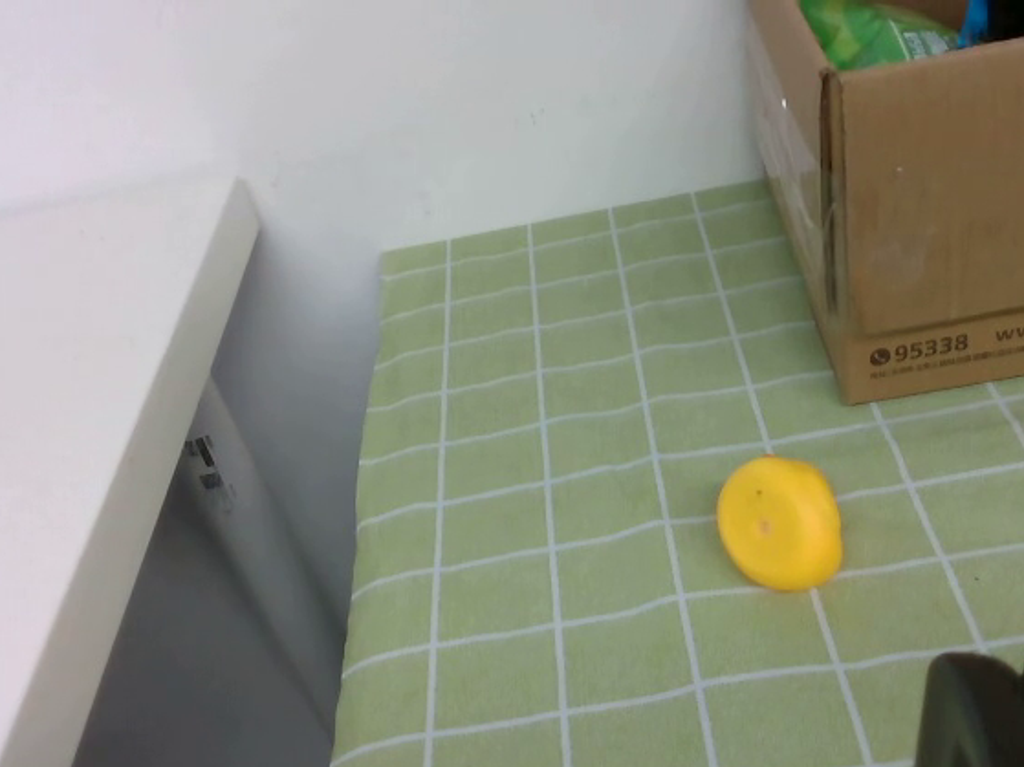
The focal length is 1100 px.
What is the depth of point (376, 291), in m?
0.726
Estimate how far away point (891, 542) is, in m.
0.429
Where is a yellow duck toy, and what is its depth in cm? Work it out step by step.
Position in the image: (779, 524)
Edges: (780, 458), (780, 590)
Apparent span = 590 − 458 = 132 px
Physical span ≈ 5.0 cm
Distance from the camera = focal length × physical span ÷ apparent span = 1100 × 5.0 ÷ 132 = 41.7 cm
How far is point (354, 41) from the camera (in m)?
0.622
